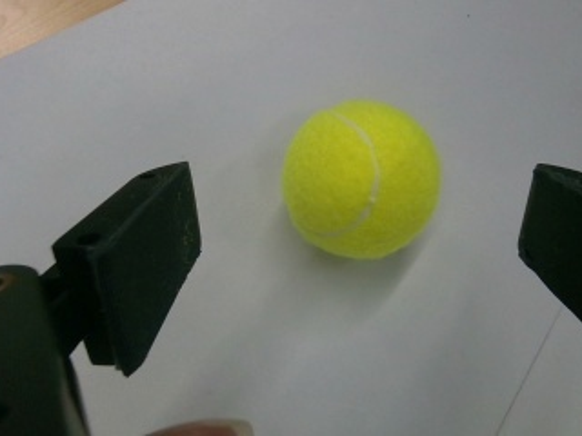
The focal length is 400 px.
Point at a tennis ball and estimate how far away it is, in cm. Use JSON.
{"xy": [362, 168], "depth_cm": 13.8}
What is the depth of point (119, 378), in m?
0.149
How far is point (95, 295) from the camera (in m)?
0.067
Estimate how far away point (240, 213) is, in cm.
18.8
